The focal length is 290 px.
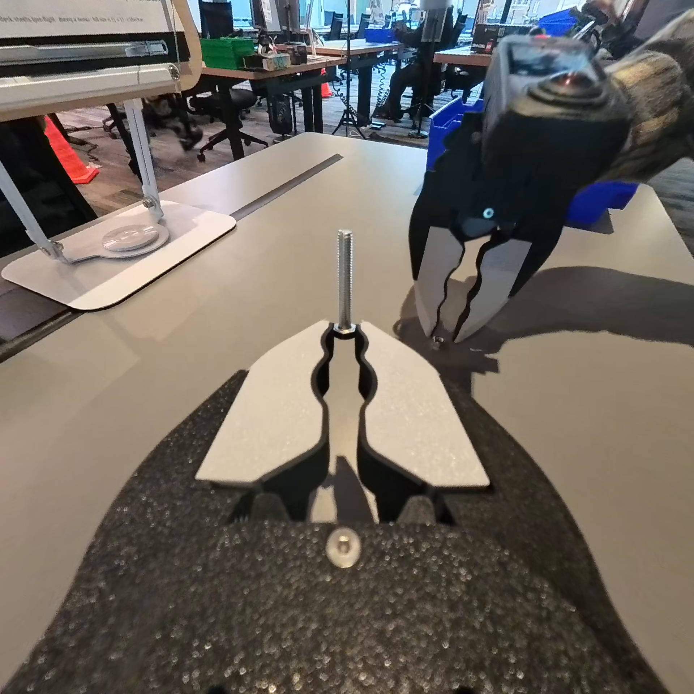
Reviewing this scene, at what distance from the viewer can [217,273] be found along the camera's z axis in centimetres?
33.4

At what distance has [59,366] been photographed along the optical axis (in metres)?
0.241

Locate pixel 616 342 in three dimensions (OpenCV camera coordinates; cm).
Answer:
(25.1, -0.5, 27.2)

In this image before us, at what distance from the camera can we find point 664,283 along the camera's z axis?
0.338 metres

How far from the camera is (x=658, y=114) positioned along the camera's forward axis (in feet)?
0.605

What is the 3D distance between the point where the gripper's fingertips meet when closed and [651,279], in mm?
415

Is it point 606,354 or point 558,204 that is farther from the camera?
point 606,354

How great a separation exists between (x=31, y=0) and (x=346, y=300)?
13.50 inches

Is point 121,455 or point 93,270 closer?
point 121,455

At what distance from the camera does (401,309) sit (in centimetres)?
29.7

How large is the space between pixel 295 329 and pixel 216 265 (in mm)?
150

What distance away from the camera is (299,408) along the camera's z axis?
0.081m

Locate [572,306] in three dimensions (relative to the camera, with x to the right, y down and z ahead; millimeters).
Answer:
(236, -42, 306)

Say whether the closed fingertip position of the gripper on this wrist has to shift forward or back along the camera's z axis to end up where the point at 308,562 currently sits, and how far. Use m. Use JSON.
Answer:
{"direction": "back", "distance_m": 0.096}

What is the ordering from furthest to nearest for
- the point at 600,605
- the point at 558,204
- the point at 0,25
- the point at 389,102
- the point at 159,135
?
the point at 389,102, the point at 159,135, the point at 0,25, the point at 558,204, the point at 600,605

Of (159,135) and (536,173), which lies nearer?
(536,173)

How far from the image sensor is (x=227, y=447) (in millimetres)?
70

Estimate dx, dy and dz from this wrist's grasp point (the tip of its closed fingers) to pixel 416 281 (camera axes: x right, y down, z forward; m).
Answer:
(0.055, -0.040, 0.081)

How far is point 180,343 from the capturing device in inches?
10.26

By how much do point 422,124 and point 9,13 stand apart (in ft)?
15.059

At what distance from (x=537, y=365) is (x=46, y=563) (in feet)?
1.159

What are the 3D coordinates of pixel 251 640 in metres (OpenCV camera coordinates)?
(-0.013, 0.040, 0.040)

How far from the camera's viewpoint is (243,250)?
36.9cm

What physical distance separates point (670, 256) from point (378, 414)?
524mm

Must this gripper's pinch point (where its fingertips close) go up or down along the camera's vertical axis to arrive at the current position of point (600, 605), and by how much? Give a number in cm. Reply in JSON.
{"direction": "down", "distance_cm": 5.2}

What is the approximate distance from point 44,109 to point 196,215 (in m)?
0.190

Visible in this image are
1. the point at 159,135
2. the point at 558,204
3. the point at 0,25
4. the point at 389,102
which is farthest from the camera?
the point at 389,102
